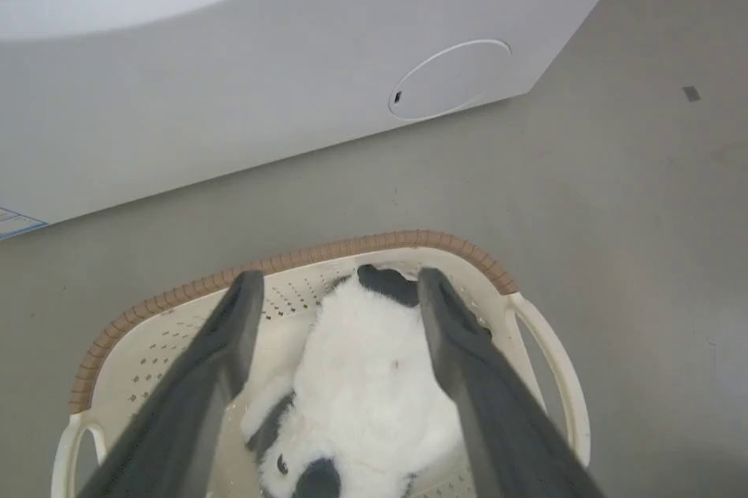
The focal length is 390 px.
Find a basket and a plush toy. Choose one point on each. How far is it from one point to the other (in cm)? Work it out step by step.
Basket: at (136, 347), depth ≈ 28.4 cm
Plush toy: at (351, 422), depth ≈ 26.2 cm
Gap across the image ≈ 16.4 cm
Depth gap = 28.4 − 26.2 = 2.2 cm
Straight-line distance = √(gap across the image² + depth gap²) = √(16.4² + 2.2²) = 16.5 cm
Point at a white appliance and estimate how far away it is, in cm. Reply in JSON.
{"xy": [55, 98], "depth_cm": 24.2}
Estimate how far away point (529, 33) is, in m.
0.31
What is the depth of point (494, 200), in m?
0.44
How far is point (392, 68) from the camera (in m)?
0.31
